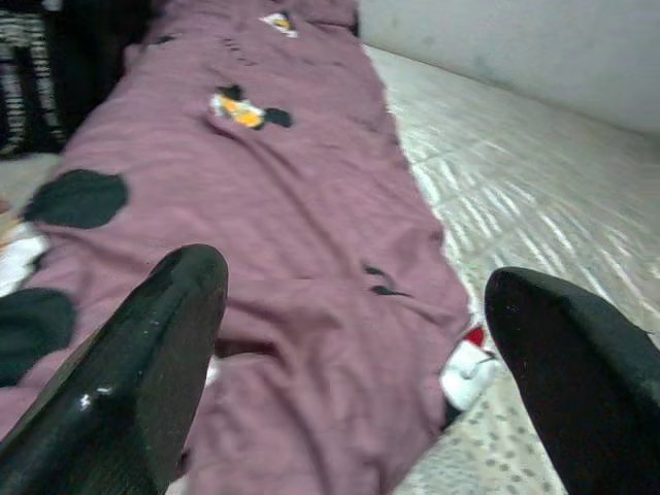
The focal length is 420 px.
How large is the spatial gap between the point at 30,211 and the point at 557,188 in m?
0.839

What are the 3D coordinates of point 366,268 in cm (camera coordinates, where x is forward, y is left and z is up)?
(39.5, -3.1, -2.1)

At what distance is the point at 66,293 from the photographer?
287 mm

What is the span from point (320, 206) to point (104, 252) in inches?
8.62

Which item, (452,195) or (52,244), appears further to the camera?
(452,195)

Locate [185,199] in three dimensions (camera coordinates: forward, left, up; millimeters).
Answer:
(405, 144, 45)

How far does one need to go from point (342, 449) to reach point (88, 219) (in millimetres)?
280

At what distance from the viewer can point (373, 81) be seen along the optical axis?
2.895 feet

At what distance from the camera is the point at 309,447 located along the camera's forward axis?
0.672 ft

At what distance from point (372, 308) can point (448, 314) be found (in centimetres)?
10.0

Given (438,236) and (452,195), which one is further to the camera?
(452,195)

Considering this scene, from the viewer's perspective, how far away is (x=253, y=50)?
0.799 meters

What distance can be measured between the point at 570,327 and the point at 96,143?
0.496 metres

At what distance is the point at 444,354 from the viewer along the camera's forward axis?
33.3 centimetres

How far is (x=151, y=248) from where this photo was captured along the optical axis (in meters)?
0.338

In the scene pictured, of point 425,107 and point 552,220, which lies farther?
point 425,107

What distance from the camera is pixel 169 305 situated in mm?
70

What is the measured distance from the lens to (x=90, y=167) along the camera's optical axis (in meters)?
0.413

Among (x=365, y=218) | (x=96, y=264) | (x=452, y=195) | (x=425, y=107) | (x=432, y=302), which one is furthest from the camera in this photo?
(x=425, y=107)

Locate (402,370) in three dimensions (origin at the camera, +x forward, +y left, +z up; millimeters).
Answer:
(281, -46, -84)

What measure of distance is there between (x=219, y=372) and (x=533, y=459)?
261 mm

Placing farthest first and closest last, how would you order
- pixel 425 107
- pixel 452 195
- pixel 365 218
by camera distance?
1. pixel 425 107
2. pixel 452 195
3. pixel 365 218

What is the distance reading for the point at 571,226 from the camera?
2.295 feet
